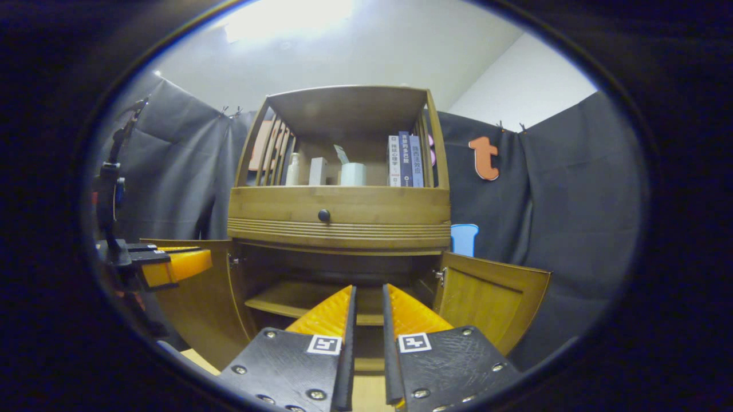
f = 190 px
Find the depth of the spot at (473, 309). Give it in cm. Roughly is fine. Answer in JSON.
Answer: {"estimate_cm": 21}
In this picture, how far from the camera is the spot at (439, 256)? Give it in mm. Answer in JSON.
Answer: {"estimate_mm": 367}
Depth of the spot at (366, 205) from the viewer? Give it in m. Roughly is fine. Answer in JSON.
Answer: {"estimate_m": 0.34}
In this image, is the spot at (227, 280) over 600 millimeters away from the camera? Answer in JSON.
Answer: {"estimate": false}
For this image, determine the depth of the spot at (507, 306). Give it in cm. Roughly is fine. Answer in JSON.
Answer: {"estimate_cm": 15}
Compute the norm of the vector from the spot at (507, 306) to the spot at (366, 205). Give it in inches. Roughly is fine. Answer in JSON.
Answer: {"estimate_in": 12}
